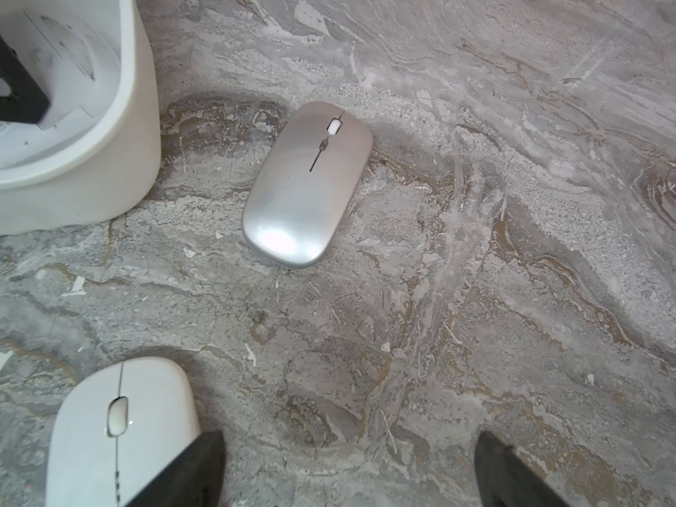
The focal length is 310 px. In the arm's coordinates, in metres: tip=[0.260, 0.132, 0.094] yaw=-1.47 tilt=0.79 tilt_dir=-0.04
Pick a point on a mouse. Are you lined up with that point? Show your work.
Mouse: pixel (300, 193)
Where the gripper would land if lowered straight down: (329, 416)
Error right in the image ≈ -0.022 m
Error up in the image ≈ 0.118 m
Image right, in the arm's axes = (cos(yaw), sin(yaw)) = (cos(-1.47), sin(-1.47)) = (0.101, -0.995)
Image up, in the arm's axes = (-sin(yaw), cos(yaw)) = (0.995, 0.101)
Move = error right · image right + error up · image up = -0.022 · (0.101, -0.995) + 0.118 · (0.995, 0.101) = (0.115, 0.034) m
Target = tip + move = (0.260, 0.132) + (0.115, 0.034) = (0.375, 0.166) m
Distance to move = √(0.115² + 0.034²) = 0.120 m
Lined up (within 0.02 m)? 0.120 ≥ 0.02, so no
